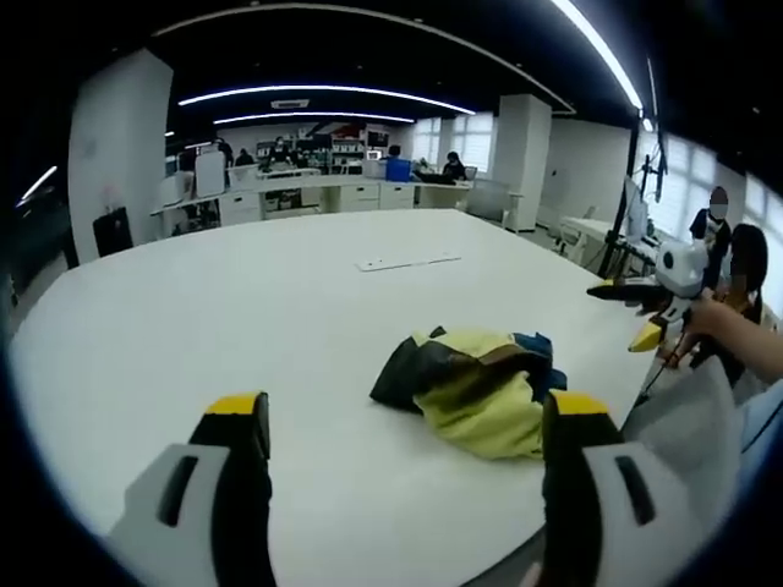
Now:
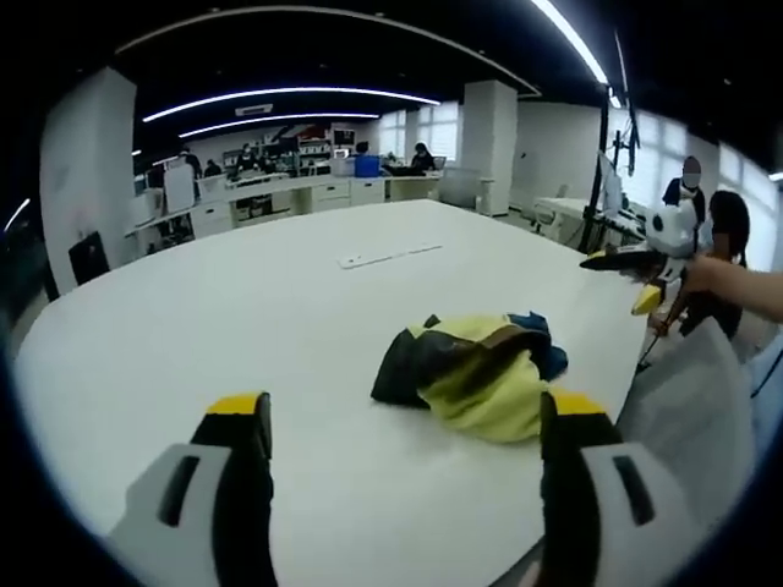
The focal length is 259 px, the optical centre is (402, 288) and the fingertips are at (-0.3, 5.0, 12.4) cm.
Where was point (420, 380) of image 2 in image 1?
[418, 387]
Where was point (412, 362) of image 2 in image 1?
[413, 369]
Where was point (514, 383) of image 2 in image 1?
[506, 401]
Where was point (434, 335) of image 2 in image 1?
[435, 346]
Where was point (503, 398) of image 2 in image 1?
[494, 414]
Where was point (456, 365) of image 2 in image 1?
[451, 377]
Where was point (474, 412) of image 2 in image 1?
[463, 424]
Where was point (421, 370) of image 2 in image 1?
[420, 378]
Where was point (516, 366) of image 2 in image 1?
[511, 385]
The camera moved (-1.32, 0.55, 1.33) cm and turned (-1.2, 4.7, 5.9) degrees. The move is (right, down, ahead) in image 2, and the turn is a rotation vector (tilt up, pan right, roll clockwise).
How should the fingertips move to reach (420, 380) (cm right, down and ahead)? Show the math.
Same point in image 1: (418, 387)
Lens distortion: too large to triangulate
Estimated depth ≈ 25.5 cm
Right of the camera ≈ 1.8 cm
Down from the camera ≈ 9.6 cm
From the fingertips = (right, down, depth) − fingertips = (1.8, 9.6, 25.5) − (-0.3, 5.0, 12.4) = (2.1, 4.6, 13.1) cm
Between the fingers? no
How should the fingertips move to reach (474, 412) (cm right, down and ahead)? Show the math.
Same point in image 1: (463, 424)
Lens distortion: too large to triangulate
Estimated depth ≈ 23.6 cm
Right of the camera ≈ 7.3 cm
Down from the camera ≈ 12.8 cm
From the fingertips = (right, down, depth) − fingertips = (7.3, 12.8, 23.6) − (-0.3, 5.0, 12.4) = (7.6, 7.8, 11.2) cm
Between the fingers? no
